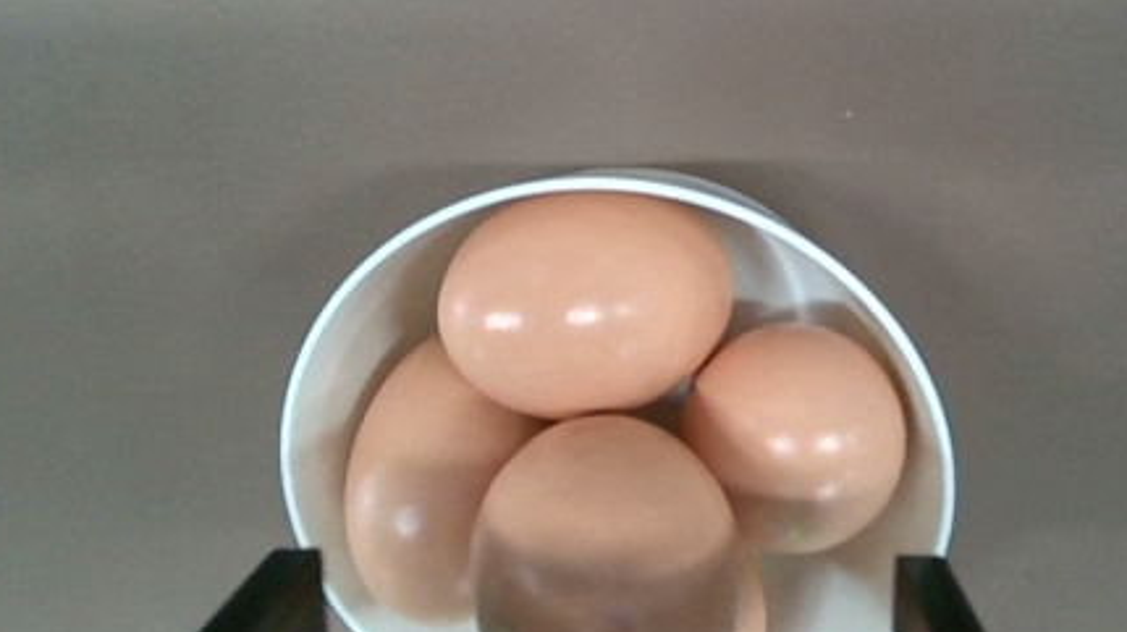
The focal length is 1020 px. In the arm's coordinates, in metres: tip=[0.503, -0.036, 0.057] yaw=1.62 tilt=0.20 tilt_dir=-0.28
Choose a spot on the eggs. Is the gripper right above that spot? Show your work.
Eggs: pixel (604, 586)
Spot straight below the gripper: (618, 580)
Error right in the picture ≈ -0.001 m
Error up in the picture ≈ 0.008 m
Picture right, in the arm's axes = (cos(yaw), sin(yaw)) = (cos(1.62), sin(1.62)) = (-0.049, 0.999)
Picture up, in the arm's axes = (-sin(yaw), cos(yaw)) = (-0.999, -0.049)
Move = error right * picture right + error up * picture up = -0.001 * (-0.049, 0.999) + 0.008 * (-0.999, -0.049) = (-0.008, -0.001) m
Goal = tip + move = (0.503, -0.036) + (-0.008, -0.001) = (0.495, -0.037) m
Length of the move = sqrt((-0.008)^2 + (-0.001)^2) = 0.008 m
Lined up (within 0.02 m)? 0.008 < 0.02, so yes
